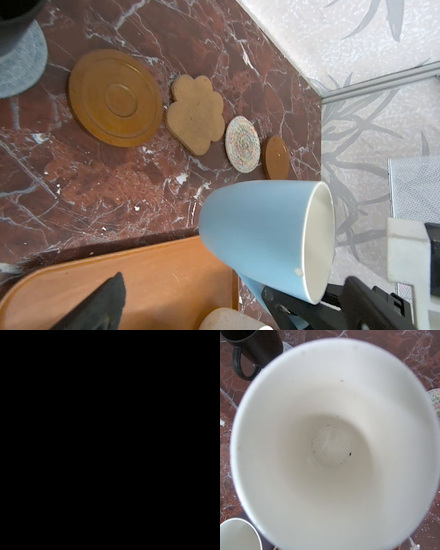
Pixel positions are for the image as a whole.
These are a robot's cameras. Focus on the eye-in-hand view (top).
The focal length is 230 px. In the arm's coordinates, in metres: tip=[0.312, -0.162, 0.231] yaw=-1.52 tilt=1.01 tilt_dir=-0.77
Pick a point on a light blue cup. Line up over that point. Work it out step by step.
Light blue cup: pixel (263, 235)
Where the gripper would land: (67, 235)
Gap right in the image ≈ 0.068 m
Gap up in the image ≈ 0.011 m
Image right, in the arm's axes = (cos(yaw), sin(yaw)) = (cos(-1.52), sin(-1.52)) = (0.051, -0.999)
Image up, in the arm's axes = (-sin(yaw), cos(yaw)) = (0.999, 0.051)
Move = gap right · image right + gap up · image up = 0.068 · (0.051, -0.999) + 0.011 · (0.999, 0.051) = (0.014, -0.067) m
Target = tip + move = (0.312, -0.162) + (0.014, -0.067) = (0.326, -0.229) m
Length of the move = √(0.014² + (-0.067)²) = 0.068 m
Already lined up (within 0.02 m)? 0.068 ≥ 0.02, so no
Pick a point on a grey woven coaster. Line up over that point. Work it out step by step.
Grey woven coaster: pixel (11, 73)
Where the gripper would land: (67, 235)
Gap right in the image ≈ -0.058 m
Gap up in the image ≈ 0.141 m
Image right, in the arm's axes = (cos(yaw), sin(yaw)) = (cos(-1.52), sin(-1.52)) = (0.051, -0.999)
Image up, in the arm's axes = (-sin(yaw), cos(yaw)) = (0.999, 0.051)
Move = gap right · image right + gap up · image up = -0.058 · (0.051, -0.999) + 0.141 · (0.999, 0.051) = (0.138, 0.065) m
Target = tip + move = (0.312, -0.162) + (0.138, 0.065) = (0.450, -0.097) m
Length of the move = √(0.138² + 0.065²) = 0.153 m
Already lined up (within 0.02 m)? 0.153 ≥ 0.02, so no
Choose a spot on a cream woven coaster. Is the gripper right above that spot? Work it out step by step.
Cream woven coaster: pixel (242, 143)
Where the gripper would land: (67, 235)
Gap right in the image ≈ 0.276 m
Gap up in the image ≈ 0.134 m
Image right, in the arm's axes = (cos(yaw), sin(yaw)) = (cos(-1.52), sin(-1.52)) = (0.051, -0.999)
Image up, in the arm's axes = (-sin(yaw), cos(yaw)) = (0.999, 0.051)
Move = gap right · image right + gap up · image up = 0.276 · (0.051, -0.999) + 0.134 · (0.999, 0.051) = (0.148, -0.269) m
Target = tip + move = (0.312, -0.162) + (0.148, -0.269) = (0.460, -0.431) m
Length of the move = √(0.148² + (-0.269)²) = 0.307 m
Lined up (within 0.02 m)? 0.307 ≥ 0.02, so no
